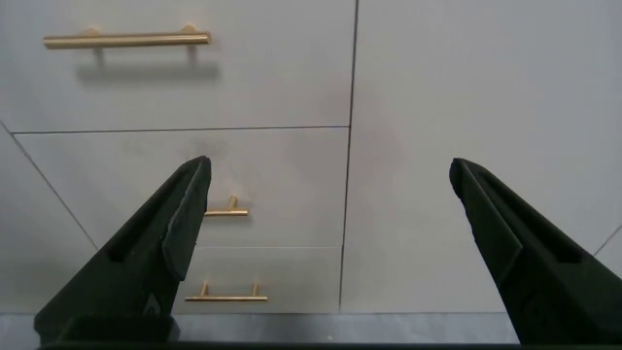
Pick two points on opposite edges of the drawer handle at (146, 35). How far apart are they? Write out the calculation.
True size ≈ 14.9 cm
Edges: (43, 39), (210, 34)
Apparent size = √((210 − 43)² + (39 − 34)²) = 167 px
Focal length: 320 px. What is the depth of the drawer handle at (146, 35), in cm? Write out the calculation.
Distance = focal length × true size / apparent size = 320 × 14.9 / 167 = 28.6 cm
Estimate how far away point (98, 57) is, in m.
0.319
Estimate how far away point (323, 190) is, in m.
0.467
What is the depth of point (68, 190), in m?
0.442
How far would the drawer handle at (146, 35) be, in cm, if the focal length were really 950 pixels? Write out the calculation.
Distance = focal length × true size / apparent size = 950 × 14.9 / 167 = 84.8 cm
